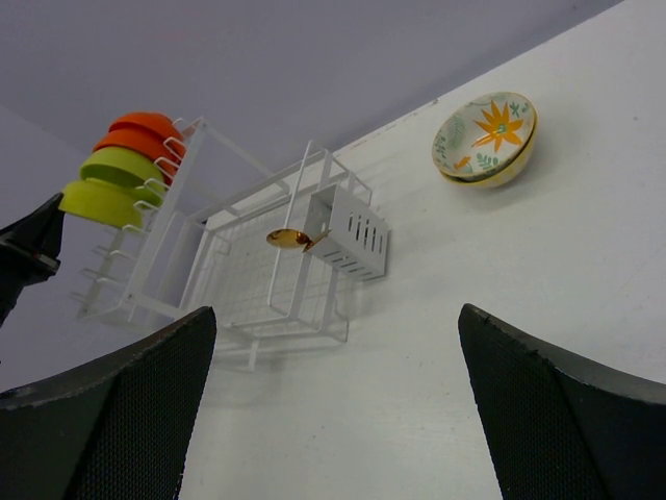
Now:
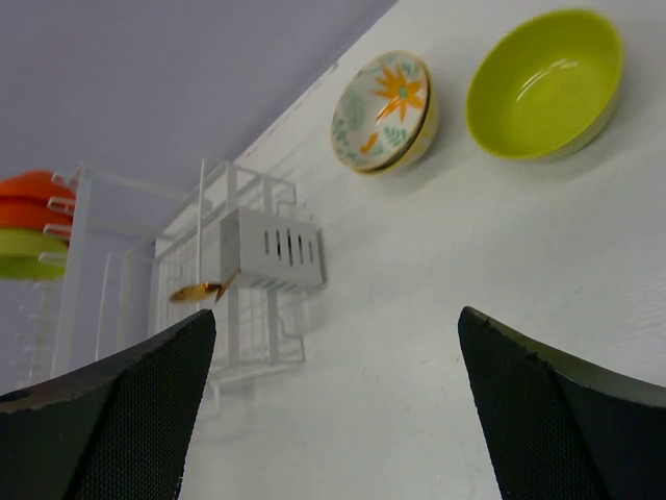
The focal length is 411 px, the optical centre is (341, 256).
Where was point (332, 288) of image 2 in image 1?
[391, 281]
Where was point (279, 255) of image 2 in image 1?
[357, 237]
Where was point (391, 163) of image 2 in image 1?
[482, 178]
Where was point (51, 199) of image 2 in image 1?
[169, 138]
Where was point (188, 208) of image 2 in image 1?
[253, 196]
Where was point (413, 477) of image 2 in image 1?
[439, 458]
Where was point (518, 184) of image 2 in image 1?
[594, 219]
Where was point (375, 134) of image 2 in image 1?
[467, 157]
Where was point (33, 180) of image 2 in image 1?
[158, 119]
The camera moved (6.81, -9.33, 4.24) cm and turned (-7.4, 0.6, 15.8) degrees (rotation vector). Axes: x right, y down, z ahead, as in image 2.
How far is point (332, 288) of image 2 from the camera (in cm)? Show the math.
Match in image 1: (391, 281)
Lens distortion: small
With the camera's turn undone = (391, 281) rotated by (7.4, -0.6, -15.8) degrees = (384, 215)
Parallax in y = 215 - 288 = -73 px
Pixels from centre = 215 - 256 = -41 px
Depth = (focal length * move down - pixels from centre * move ahead) / parallax = (411 * (-9.33) - (-41) * 4.24) / (-73) = (-3834.63 - (-173.84)) / (-73) = -3660.79 / (-73) = 50.1 cm
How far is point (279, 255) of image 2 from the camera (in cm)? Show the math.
Match in image 1: (357, 237)
Lens distortion: small
With the camera's turn undone = (357, 237) rotated by (7.4, -0.6, -15.8) degrees = (340, 181)
Parallax in y = 181 - 255 = -74 px
Pixels from centre = 181 - 256 = -75 px
Depth = (focal length * move down - pixels from centre * move ahead) / parallax = (411 * (-9.33) - (-75) * 4.24) / (-74) = (-3834.63 - (-318)) / (-74) = -3516.63 / (-74) = 47.5 cm
